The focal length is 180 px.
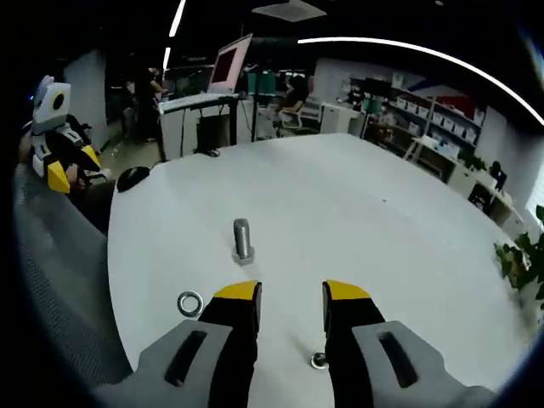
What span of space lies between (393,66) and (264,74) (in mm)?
5307

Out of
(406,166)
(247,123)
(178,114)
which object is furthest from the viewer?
(247,123)

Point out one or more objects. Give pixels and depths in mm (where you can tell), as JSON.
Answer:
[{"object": "smaller bolt", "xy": [319, 360]}, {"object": "threaded stud", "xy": [243, 240], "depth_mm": 216}]

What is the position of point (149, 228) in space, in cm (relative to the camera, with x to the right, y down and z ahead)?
(-24.4, 4.5, 25.6)

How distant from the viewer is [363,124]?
3707 millimetres

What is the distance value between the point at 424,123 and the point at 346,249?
5771mm

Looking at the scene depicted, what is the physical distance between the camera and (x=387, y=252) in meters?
0.28

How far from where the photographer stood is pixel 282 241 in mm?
281

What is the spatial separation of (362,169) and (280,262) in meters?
0.47

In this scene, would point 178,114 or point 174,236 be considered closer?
point 174,236

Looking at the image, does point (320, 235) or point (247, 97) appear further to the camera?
point (247, 97)

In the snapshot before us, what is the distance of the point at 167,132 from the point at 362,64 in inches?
225.84

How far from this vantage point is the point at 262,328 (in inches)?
6.59

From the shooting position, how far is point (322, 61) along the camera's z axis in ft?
13.56

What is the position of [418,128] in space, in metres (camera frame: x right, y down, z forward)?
(3.956, -2.202, 3.900)

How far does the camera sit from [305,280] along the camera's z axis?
228 mm

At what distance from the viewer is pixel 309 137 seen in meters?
0.81

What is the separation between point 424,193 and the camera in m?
0.51
